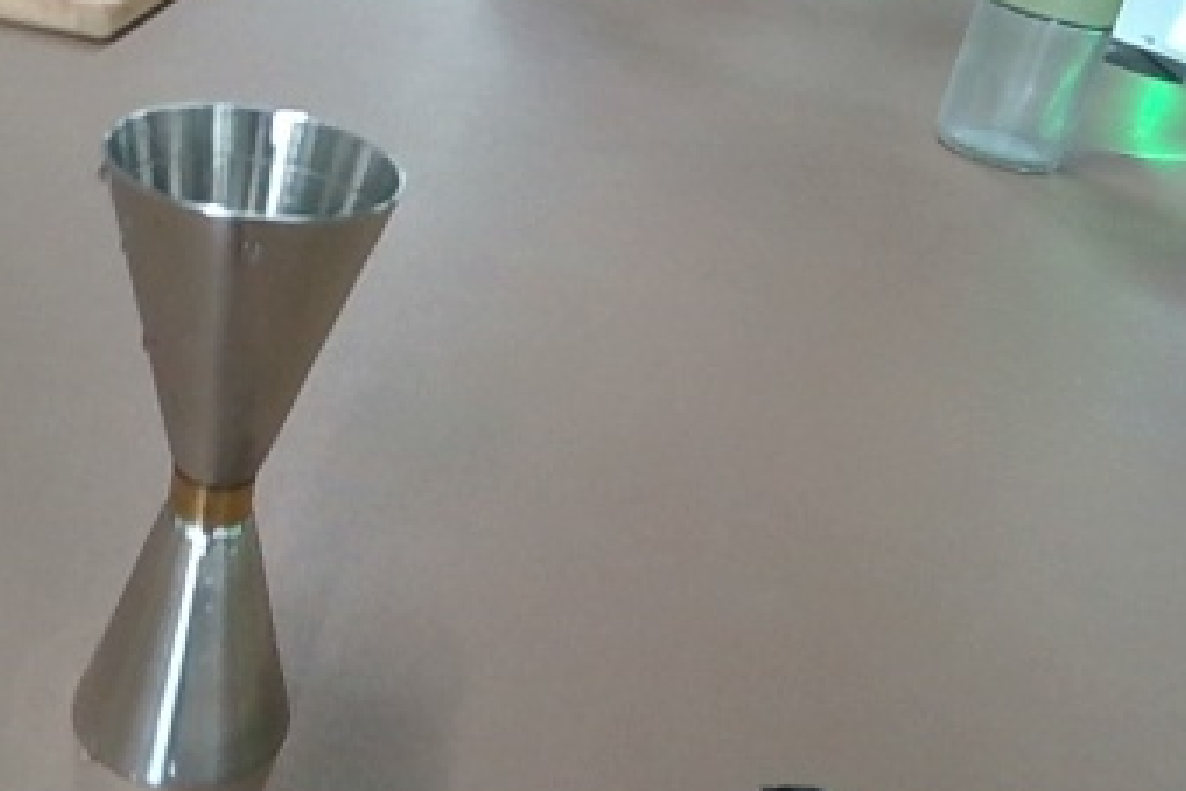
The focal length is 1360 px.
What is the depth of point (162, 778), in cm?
24.5
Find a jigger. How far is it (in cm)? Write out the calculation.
Position in the image: (194, 666)
Opposite edges: (218, 782), (256, 111)
Size in pixels = sqrt((256 - 218)^2 + (782 - 111)^2) = 672 px
Physical size: about 12.2 cm
Distance from the camera = focal length * physical size / size in pixels = 1360 * 12.2 / 672 = 24.7 cm
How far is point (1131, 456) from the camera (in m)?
0.444
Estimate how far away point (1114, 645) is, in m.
0.342
